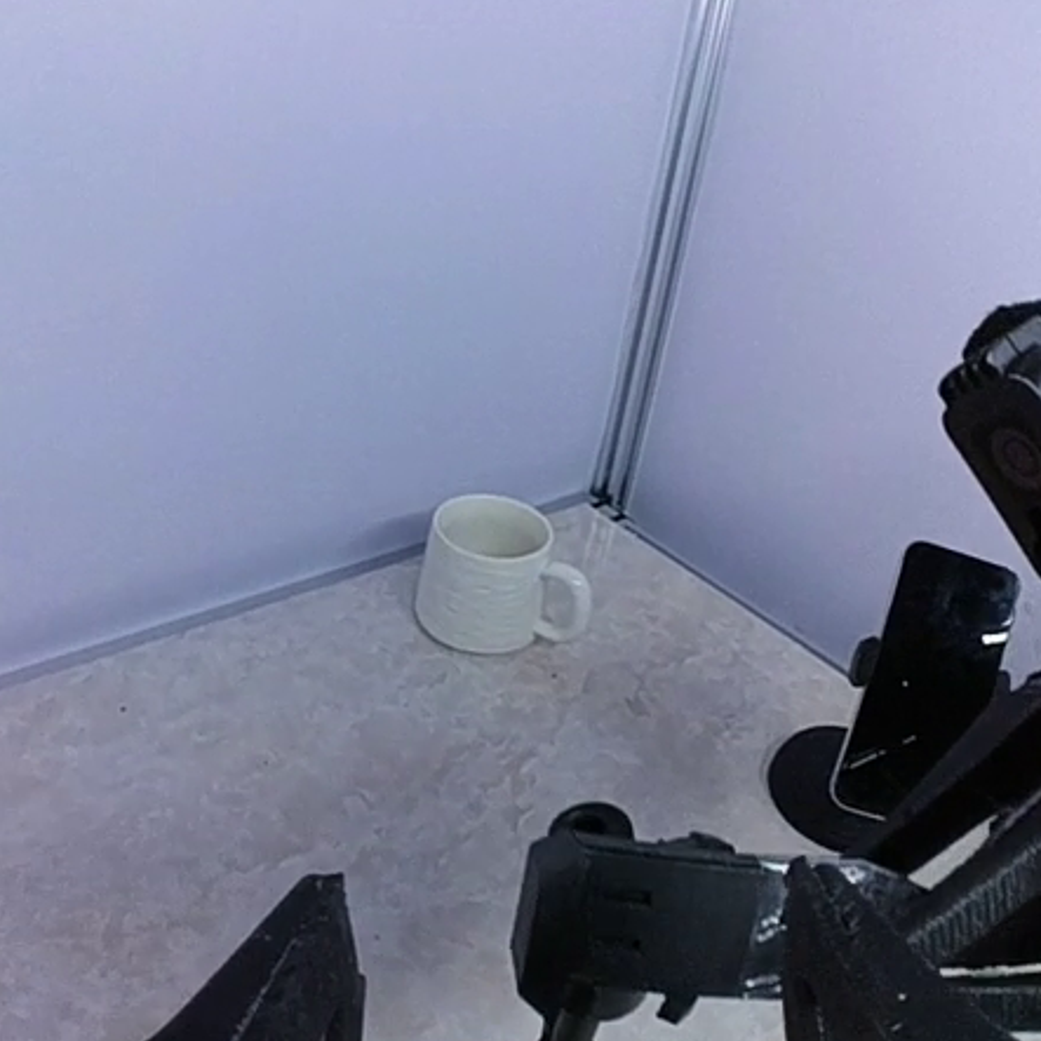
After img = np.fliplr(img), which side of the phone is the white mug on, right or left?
right
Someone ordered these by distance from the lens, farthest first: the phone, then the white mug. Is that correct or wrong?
wrong
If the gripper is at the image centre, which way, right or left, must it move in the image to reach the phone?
right
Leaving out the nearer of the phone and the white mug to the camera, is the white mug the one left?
yes
